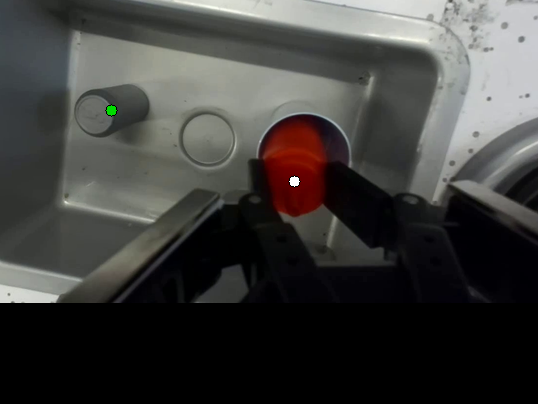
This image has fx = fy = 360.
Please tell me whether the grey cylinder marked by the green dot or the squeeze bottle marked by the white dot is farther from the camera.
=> The grey cylinder
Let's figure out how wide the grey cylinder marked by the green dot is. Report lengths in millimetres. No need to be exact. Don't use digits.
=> Twenty-five millimetres
